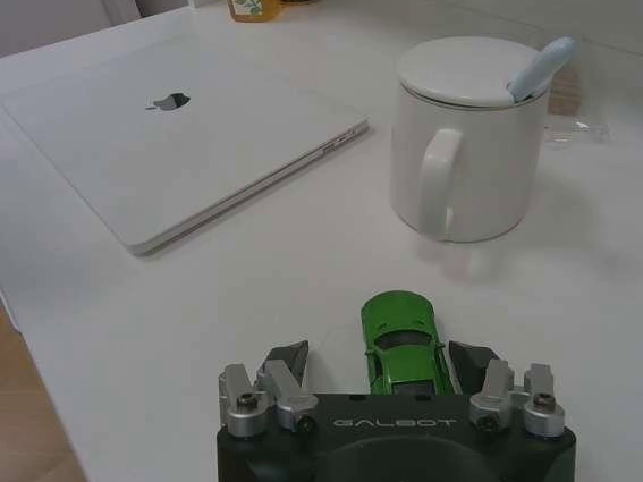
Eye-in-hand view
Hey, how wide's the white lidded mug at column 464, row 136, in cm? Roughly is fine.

8 centimetres.

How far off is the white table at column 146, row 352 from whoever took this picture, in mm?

232 millimetres.

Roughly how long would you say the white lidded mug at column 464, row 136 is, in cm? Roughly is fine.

12 centimetres.

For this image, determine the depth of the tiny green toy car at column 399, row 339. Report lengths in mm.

210 millimetres.

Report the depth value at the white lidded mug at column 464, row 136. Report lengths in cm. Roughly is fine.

22 centimetres.

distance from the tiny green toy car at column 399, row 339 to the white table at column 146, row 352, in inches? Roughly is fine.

5 inches.

